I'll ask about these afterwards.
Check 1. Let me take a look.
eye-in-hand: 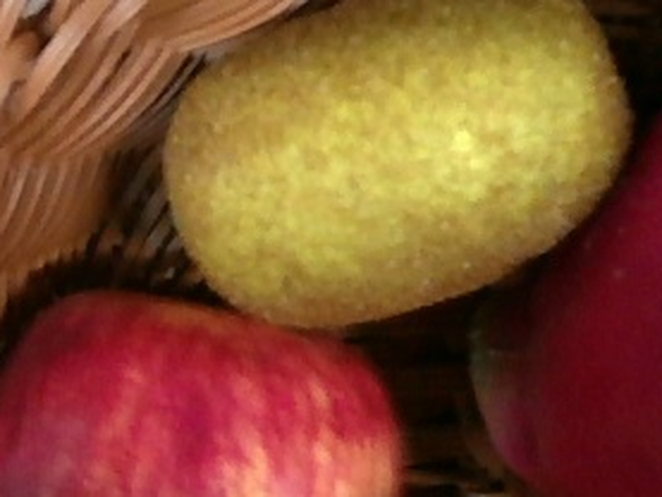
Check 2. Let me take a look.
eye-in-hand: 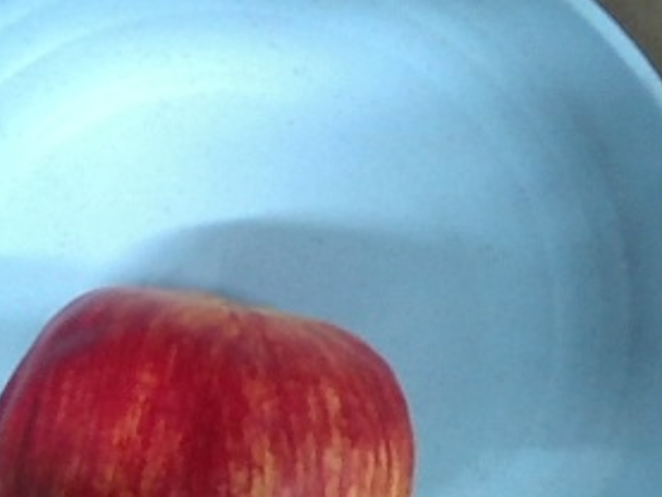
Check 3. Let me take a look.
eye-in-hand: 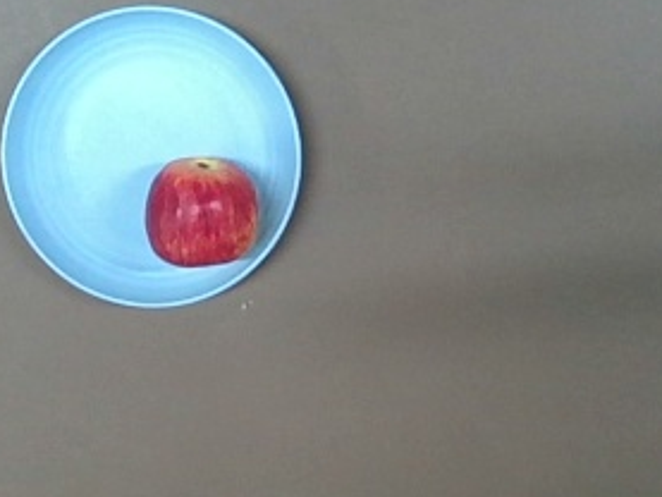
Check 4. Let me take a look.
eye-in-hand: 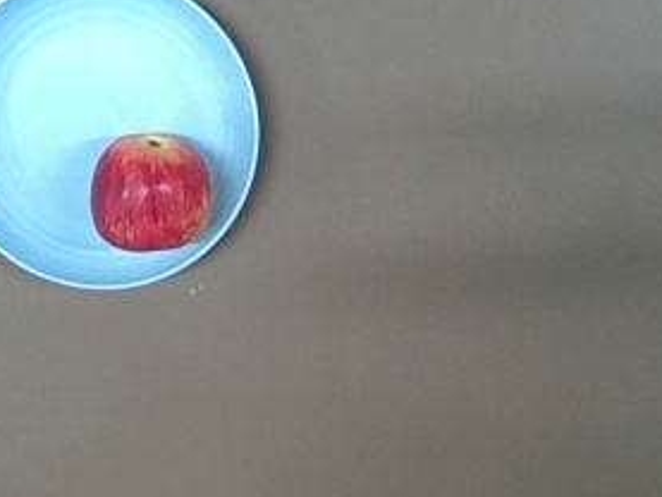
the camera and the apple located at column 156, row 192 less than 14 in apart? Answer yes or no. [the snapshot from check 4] No
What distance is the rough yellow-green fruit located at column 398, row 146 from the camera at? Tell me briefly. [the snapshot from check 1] Around 4.5 in.
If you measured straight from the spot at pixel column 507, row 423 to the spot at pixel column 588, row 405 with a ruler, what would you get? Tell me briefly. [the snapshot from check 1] It's about 0.7 in.
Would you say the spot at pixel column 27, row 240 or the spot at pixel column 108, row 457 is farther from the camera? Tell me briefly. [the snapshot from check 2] The spot at pixel column 27, row 240, I'd say.
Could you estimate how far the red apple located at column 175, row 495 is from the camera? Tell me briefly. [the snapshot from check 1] Approximately 4.8 in.
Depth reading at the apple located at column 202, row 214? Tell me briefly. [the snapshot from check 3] Estimated at 22.3 in.
